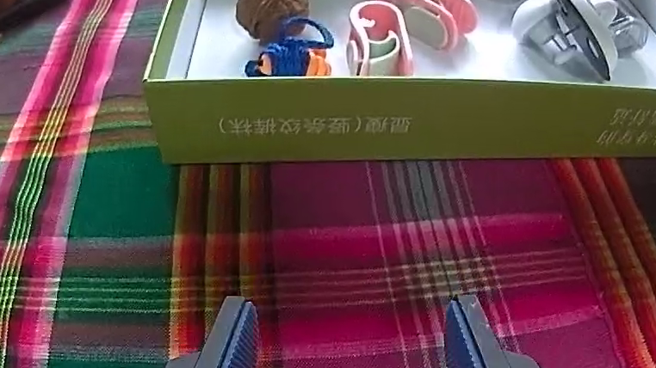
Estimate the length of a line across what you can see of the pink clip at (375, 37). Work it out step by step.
Actual size ≈ 2.3 cm
Edges: (349, 38), (409, 37)
Size in pixels = √((409 − 349)² + (38 − 37)²) = 60 px
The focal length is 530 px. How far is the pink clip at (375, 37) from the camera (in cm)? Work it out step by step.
Distance = focal length × actual size / size in pixels = 530 × 2.3 / 60 = 20.3 cm
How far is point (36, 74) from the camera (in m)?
0.20
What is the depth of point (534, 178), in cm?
17.9
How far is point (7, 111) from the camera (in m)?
0.19
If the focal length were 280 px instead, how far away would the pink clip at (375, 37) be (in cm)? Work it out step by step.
Distance = focal length × actual size / size in pixels = 280 × 2.3 / 60 = 10.7 cm
